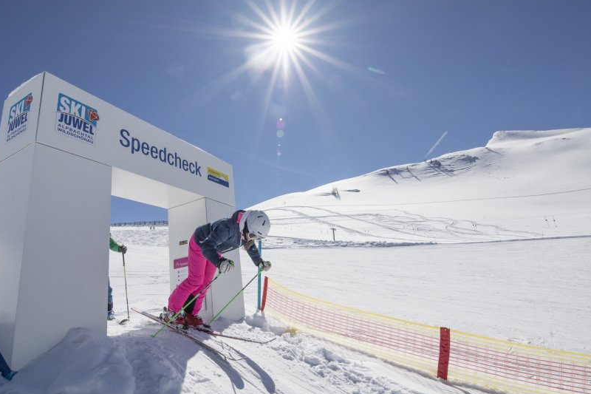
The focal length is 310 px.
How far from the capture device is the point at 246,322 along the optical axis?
610cm

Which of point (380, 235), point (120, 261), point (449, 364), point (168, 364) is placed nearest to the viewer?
point (168, 364)

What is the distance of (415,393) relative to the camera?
3842 mm

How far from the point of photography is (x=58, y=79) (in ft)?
12.3

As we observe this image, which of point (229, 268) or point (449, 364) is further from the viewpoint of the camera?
point (449, 364)

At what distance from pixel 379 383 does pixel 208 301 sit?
11.5 feet

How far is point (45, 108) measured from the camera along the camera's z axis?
3.49 metres

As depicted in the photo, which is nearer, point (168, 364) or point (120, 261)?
point (168, 364)

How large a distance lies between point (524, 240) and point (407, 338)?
22174mm

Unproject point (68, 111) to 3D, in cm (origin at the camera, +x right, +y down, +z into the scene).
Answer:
(-296, -110, 378)

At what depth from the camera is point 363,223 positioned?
44173 millimetres

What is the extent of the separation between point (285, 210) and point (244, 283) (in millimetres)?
49547

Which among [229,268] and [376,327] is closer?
[229,268]

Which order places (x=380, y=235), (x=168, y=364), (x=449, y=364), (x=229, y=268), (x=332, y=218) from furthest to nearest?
(x=332, y=218)
(x=380, y=235)
(x=449, y=364)
(x=229, y=268)
(x=168, y=364)

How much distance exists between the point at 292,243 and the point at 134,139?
2402 cm

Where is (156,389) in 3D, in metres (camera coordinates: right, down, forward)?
(-1.31, 1.80, 2.74)

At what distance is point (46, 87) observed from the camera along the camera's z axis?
356cm

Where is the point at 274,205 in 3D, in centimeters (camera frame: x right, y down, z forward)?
(-565, 232, 7609)

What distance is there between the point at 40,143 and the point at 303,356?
14.4 feet

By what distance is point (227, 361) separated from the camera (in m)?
3.87

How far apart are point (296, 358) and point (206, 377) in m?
1.54

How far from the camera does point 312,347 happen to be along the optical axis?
4.67 meters

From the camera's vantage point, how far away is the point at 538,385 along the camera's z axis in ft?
16.4
